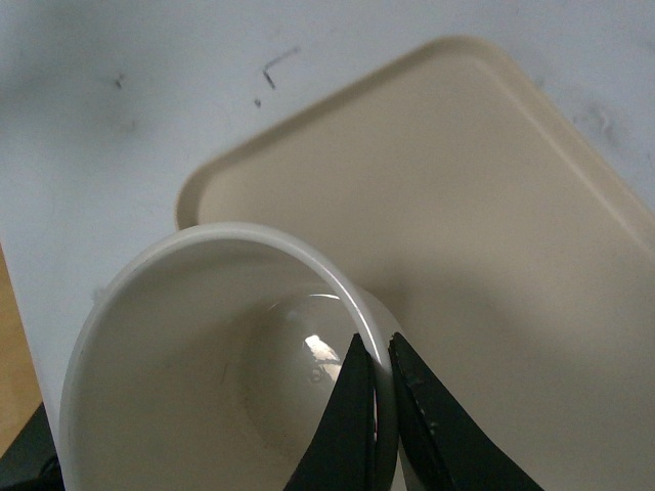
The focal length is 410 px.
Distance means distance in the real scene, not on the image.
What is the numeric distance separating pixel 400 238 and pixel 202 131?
148mm

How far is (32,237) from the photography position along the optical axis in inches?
10.36

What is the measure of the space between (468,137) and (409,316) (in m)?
0.115

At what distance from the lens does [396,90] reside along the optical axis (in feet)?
0.852

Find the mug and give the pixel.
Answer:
(174, 389)

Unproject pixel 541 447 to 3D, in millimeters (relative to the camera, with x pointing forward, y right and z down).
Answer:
(190, 101, 93)

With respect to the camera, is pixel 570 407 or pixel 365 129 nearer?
pixel 570 407

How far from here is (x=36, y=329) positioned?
0.244m

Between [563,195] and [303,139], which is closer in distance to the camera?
[563,195]

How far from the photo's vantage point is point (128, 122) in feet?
0.918

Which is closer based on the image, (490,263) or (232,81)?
(490,263)

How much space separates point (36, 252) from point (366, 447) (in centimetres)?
27.4

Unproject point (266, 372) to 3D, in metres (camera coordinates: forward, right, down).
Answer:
(0.171, -0.026, 0.051)

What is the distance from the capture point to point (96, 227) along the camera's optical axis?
25.8 centimetres

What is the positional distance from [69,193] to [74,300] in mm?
74

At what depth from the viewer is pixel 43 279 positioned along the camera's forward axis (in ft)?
0.829

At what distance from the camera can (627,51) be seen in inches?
9.94

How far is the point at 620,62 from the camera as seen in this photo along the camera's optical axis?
0.822 feet
